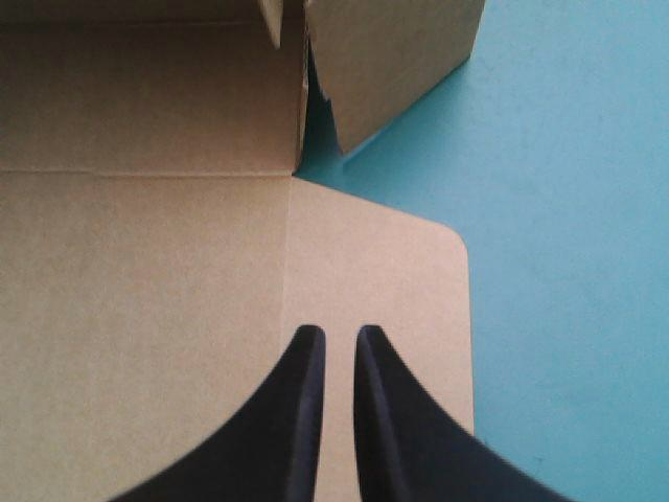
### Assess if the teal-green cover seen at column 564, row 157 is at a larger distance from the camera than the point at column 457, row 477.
yes

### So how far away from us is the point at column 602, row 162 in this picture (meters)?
0.282 meters

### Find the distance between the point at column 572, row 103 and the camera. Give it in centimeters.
29.1 centimeters

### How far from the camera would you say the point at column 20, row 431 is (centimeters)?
27.2 centimeters

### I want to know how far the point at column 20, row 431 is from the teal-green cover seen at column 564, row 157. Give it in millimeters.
324 millimeters

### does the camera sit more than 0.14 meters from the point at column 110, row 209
yes

